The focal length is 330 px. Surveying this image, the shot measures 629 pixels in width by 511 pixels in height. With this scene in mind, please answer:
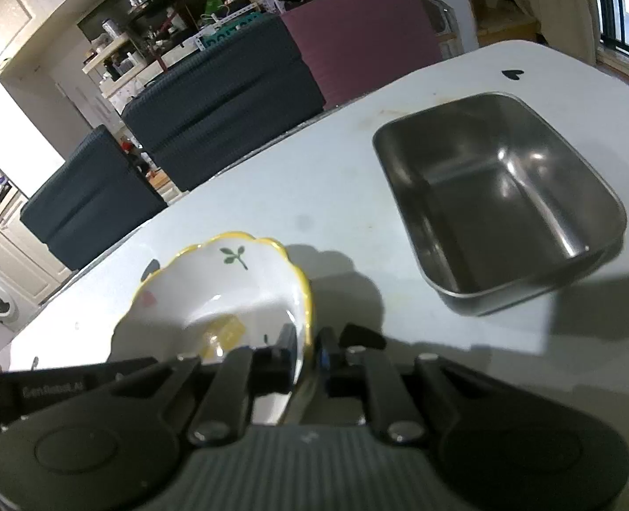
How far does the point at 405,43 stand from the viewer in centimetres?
134.5

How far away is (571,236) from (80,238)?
93.5 cm

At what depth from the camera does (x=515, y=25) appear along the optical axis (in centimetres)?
150.1

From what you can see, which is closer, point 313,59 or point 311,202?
point 311,202

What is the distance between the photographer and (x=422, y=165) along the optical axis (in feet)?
0.72

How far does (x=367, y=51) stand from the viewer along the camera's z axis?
52.44 inches

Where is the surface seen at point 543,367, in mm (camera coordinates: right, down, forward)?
(114, 55, 126)

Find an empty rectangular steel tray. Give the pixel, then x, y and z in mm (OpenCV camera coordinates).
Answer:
(499,199), at (125, -38, 194)

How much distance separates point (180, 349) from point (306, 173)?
0.618 feet

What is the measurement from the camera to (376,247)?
21.5 cm

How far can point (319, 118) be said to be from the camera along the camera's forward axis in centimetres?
35.3

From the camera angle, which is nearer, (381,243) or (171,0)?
(381,243)

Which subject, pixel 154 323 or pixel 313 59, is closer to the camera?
pixel 154 323

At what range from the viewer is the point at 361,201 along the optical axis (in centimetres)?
24.6

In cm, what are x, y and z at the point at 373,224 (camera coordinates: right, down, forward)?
(4.2, -2.2, 22.8)

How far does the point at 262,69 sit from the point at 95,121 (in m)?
1.82

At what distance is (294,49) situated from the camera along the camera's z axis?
1.871 ft

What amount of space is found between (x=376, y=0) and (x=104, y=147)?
135.5cm
